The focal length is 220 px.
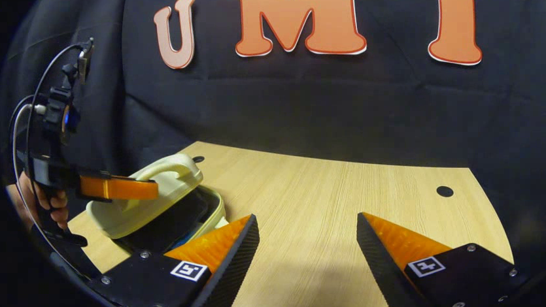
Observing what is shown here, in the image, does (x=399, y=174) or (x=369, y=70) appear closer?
(x=369, y=70)

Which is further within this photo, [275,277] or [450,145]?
[450,145]

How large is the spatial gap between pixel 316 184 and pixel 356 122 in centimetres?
21.9

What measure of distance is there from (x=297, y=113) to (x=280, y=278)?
46.9 cm

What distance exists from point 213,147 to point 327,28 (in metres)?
0.619

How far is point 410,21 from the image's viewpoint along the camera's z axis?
29.3cm

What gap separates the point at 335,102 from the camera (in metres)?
0.507

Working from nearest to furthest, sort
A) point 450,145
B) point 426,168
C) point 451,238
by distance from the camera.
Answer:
point 451,238 → point 450,145 → point 426,168

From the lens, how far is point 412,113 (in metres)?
0.437

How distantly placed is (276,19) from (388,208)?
588mm

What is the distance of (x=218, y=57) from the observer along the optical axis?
0.553m

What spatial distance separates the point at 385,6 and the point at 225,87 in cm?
51.1

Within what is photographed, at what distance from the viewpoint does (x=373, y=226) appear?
121 mm

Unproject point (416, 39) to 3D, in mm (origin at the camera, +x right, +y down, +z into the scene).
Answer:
(309, -277, 313)

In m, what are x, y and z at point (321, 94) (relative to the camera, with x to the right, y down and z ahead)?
(0.122, -0.170, 0.507)

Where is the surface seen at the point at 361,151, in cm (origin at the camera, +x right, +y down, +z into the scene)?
(26.0, -0.1, 58.0)

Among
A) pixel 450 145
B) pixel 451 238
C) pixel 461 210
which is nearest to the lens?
pixel 451 238

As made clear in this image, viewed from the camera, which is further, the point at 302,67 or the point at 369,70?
the point at 302,67

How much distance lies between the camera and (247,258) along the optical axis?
12.2 centimetres

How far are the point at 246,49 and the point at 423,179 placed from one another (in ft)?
2.142

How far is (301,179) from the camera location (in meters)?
0.584

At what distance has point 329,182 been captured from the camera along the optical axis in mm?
558

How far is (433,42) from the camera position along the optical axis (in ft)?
0.975
